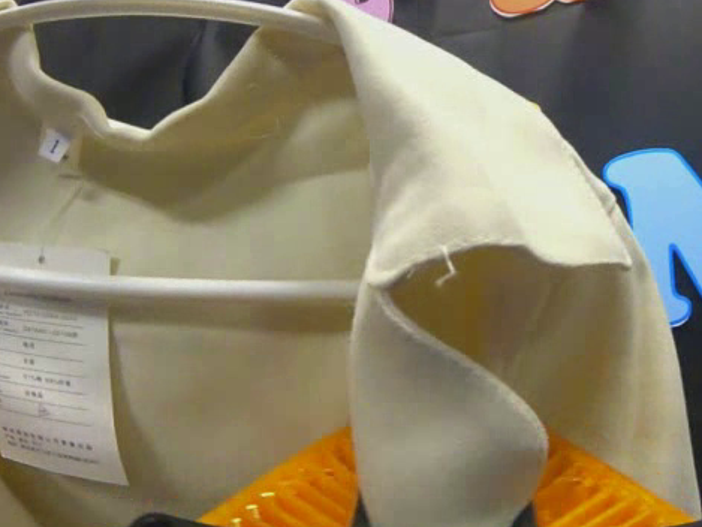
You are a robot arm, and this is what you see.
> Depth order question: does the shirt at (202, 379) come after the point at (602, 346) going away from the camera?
yes
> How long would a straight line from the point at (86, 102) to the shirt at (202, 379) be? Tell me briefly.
They're about 0.102 m apart.
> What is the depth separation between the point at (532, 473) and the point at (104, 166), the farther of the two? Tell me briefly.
0.056 m.
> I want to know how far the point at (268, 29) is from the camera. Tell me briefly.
The camera is 0.126 m from the point at (268, 29).
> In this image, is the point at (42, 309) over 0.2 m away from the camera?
no
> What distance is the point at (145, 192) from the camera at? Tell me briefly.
Depth: 0.144 m.
